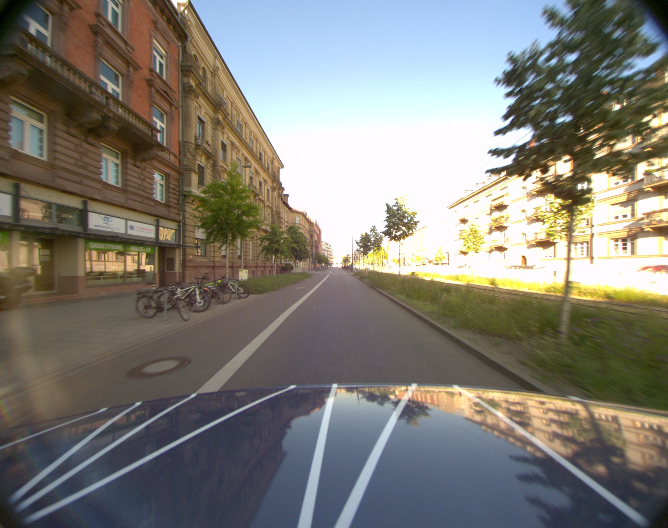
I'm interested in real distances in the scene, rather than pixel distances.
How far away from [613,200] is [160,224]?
36777 mm

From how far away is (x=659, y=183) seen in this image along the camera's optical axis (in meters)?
17.7

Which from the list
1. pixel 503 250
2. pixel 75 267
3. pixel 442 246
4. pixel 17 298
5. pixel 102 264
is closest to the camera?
pixel 17 298

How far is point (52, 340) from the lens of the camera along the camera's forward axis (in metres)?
5.09

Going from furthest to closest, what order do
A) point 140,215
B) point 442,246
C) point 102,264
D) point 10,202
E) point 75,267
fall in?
point 442,246 > point 140,215 > point 102,264 > point 75,267 > point 10,202

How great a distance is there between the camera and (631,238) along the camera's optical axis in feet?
66.6

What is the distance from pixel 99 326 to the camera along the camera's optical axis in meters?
6.19

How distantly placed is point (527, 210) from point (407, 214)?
94.2 ft

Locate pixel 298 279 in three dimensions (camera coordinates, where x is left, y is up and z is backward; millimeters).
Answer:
(3784, -1287, -24048)

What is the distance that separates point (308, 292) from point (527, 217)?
33.0 m

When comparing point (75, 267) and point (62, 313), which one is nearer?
point (62, 313)

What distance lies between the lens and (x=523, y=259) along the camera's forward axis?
1281 inches

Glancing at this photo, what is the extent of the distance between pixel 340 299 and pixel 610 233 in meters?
27.5

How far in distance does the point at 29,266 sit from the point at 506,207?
1840 inches

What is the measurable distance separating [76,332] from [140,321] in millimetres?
1195

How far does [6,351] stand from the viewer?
4.40 meters

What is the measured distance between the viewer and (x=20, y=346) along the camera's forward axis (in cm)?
465

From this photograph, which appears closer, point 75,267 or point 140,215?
point 75,267

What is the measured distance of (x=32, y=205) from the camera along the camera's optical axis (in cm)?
824

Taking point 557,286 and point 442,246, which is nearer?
point 557,286

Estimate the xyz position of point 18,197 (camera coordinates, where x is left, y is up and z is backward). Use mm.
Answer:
(10547, 2308, -7818)

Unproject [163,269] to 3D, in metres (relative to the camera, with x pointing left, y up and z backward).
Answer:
(11.12, -0.18, -15.21)

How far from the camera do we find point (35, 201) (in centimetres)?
830
